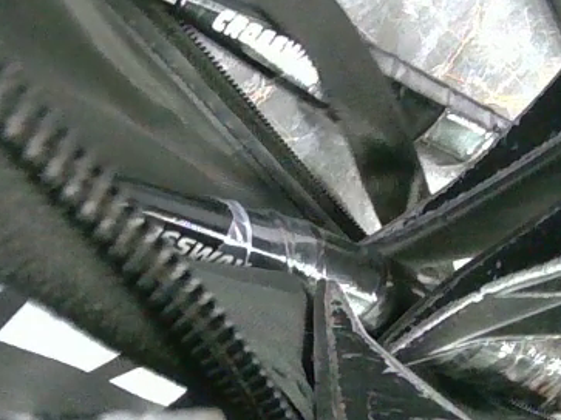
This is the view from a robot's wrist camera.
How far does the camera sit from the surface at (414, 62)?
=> approx. 23.7 cm
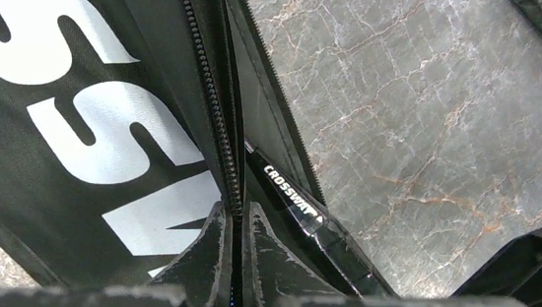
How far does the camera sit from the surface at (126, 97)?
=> approx. 19.6 cm
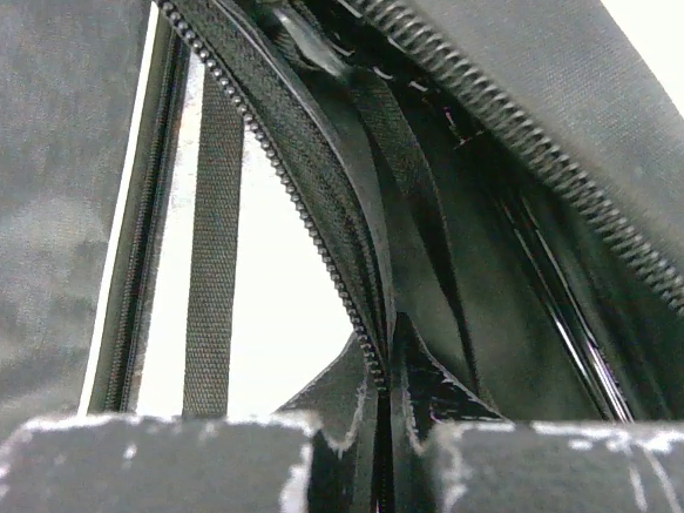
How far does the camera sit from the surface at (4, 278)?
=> approx. 22.6 cm
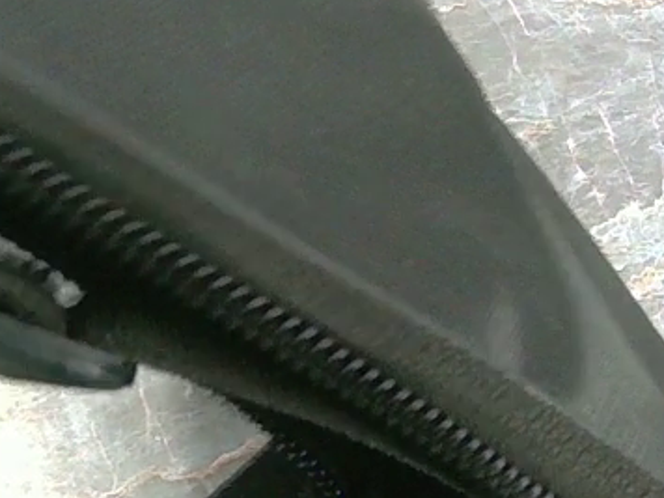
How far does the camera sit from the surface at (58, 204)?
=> approx. 7.3 cm
